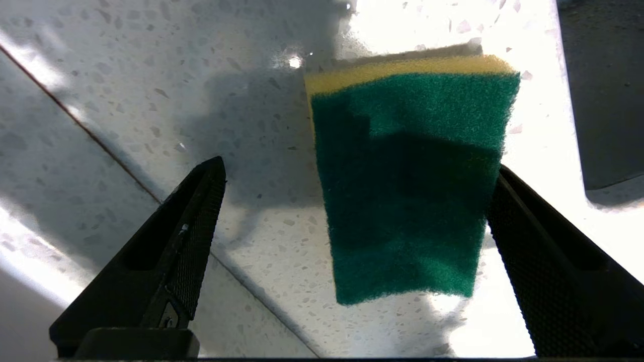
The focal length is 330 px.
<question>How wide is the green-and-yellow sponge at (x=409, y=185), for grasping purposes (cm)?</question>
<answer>Around 5.7 centimeters</answer>
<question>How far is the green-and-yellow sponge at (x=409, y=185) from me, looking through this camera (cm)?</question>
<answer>Around 11.2 centimeters</answer>
